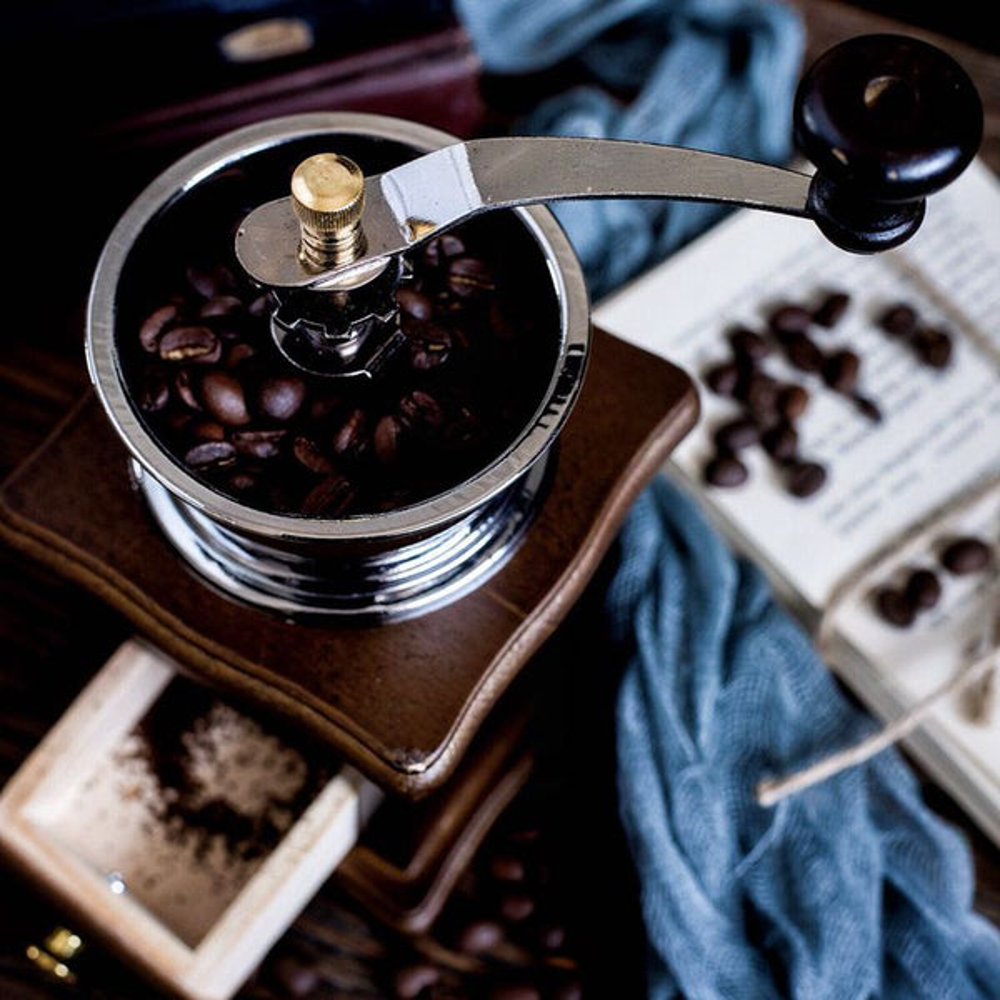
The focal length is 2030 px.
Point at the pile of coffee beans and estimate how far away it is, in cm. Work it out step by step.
Position in the image: (339, 420)
Endpoints: (132, 397), (549, 370)
Size in pixels = √((549 − 132)² + (397 − 370)²) = 418 px
Physical size ≈ 8.1 cm
Distance from the camera = focal length × physical size / size in pixels = 2030 × 8.1 / 418 = 39.3 cm
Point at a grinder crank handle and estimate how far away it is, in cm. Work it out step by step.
Position in the image: (842, 130)
Endpoints: (237, 240), (982, 115)
Size in pixels = √((982 − 237)² + (240 − 115)²) = 755 px
Physical size ≈ 13.2 cm
Distance from the camera = focal length × physical size / size in pixels = 2030 × 13.2 / 755 = 35.5 cm
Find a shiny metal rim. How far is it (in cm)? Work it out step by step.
Position in the image: (357, 524)
Endpoints: (92, 289), (572, 404)
Size in pixels = √((572 − 92)² + (404 − 289)²) = 494 px
Physical size ≈ 9.2 cm
Distance from the camera = focal length × physical size / size in pixels = 2030 × 9.2 / 494 = 37.8 cm
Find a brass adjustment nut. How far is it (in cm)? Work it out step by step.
Position in the image: (329, 209)
Endpoints: (327, 154), (330, 265)
Size in pixels = √((330 − 327)² + (265 − 154)²) = 111 px
Physical size ≈ 2.0 cm
Distance from the camera = focal length × physical size / size in pixels = 2030 × 2.0 / 111 = 36.6 cm
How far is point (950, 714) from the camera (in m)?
0.490
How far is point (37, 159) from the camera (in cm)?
49.7
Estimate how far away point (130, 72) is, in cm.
49.4
